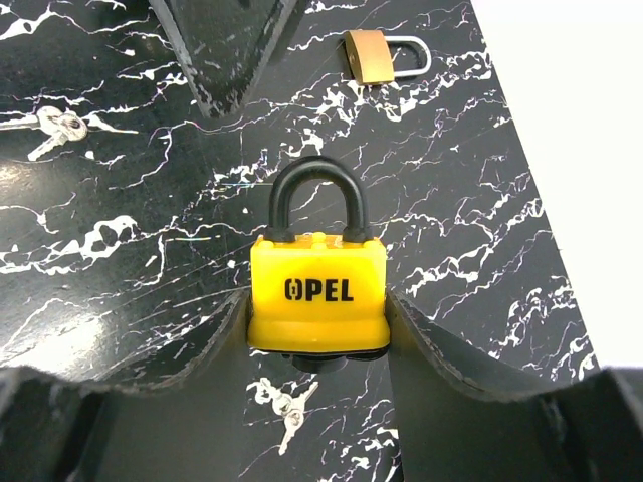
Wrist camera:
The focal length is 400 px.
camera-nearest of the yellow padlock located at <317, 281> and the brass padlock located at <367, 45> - the yellow padlock
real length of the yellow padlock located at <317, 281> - 2.5 inches
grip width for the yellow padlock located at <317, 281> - 1.7 inches
